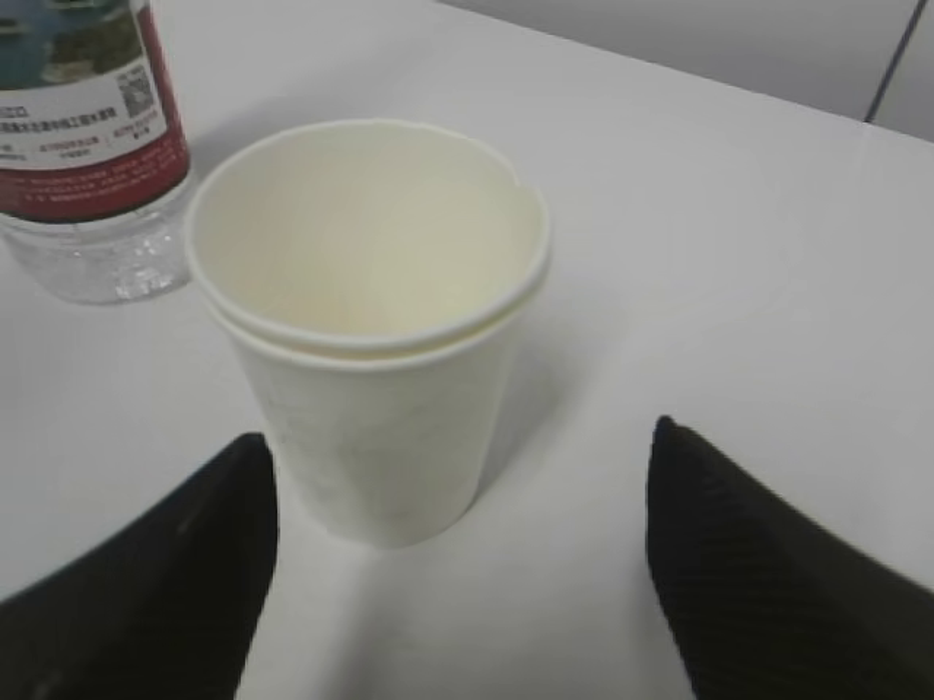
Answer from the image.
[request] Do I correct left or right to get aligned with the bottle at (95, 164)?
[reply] I'd say left.
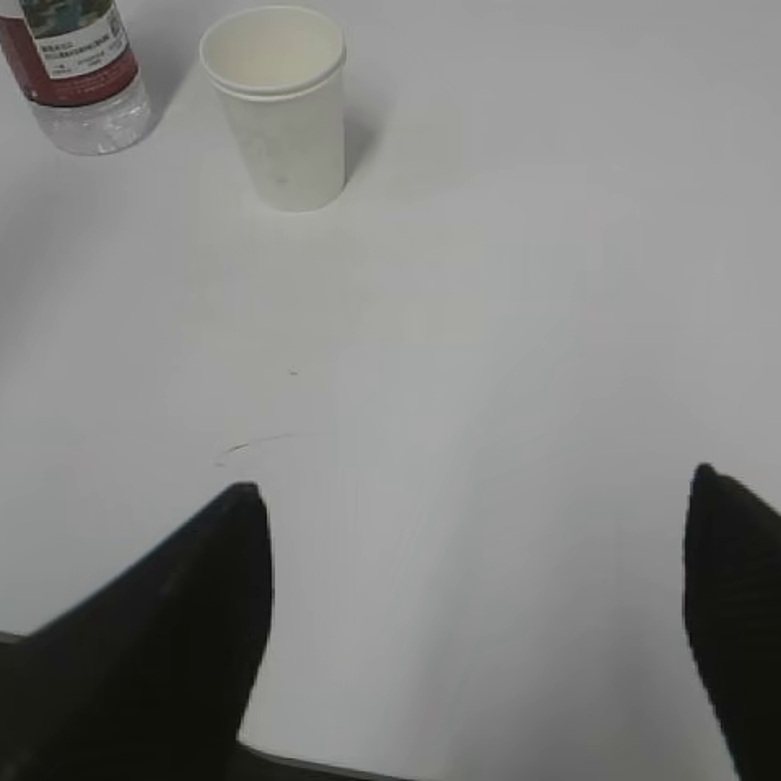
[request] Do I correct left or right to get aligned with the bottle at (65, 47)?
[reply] I'd say left.
